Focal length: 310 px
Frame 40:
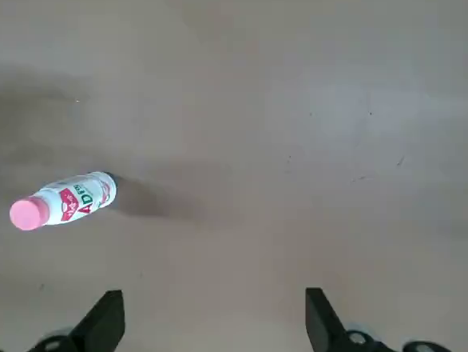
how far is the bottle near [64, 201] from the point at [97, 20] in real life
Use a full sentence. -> distance from the point at [97, 20] to the bottle near [64, 201] is roughly 0.322 m
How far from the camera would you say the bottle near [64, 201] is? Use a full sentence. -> The camera is separated from the bottle near [64, 201] by 0.421 m.
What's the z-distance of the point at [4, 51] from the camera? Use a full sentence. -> The z-distance from the camera to the point at [4, 51] is 0.552 m.
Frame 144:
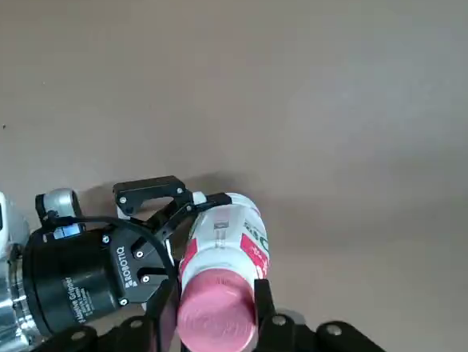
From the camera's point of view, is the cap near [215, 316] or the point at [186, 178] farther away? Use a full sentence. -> Between the point at [186, 178] and the cap near [215, 316], the object deeper in the scene is the point at [186, 178].
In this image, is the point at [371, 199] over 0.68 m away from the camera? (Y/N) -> N
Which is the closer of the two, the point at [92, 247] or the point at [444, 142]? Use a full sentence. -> In this photo, of the point at [92, 247] and the point at [444, 142], the one closer to the camera is the point at [92, 247].
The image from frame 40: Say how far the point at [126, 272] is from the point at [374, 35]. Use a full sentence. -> The actual distance between the point at [126, 272] and the point at [374, 35] is close to 0.614 m.
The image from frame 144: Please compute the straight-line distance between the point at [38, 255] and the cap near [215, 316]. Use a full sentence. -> Measured point to point, the point at [38, 255] and the cap near [215, 316] are 0.170 m apart.
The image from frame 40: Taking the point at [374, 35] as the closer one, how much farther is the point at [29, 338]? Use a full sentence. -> The distance from the camera to the point at [29, 338] minus the distance to the point at [374, 35] comes out to 0.113 m.
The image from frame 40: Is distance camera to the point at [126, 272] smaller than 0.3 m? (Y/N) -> N
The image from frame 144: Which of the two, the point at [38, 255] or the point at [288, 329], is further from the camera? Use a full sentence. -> Comparing the point at [38, 255] with the point at [288, 329], the object at greater depth is the point at [38, 255].
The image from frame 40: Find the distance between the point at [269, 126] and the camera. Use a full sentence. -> The photo places the point at [269, 126] at a depth of 0.542 m.
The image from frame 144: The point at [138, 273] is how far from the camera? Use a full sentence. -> The point at [138, 273] is at a depth of 0.264 m.
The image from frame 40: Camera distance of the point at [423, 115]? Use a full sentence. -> Measured from the camera, the point at [423, 115] is 0.525 m away.
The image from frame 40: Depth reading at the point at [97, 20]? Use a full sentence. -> The point at [97, 20] is at a depth of 0.535 m.
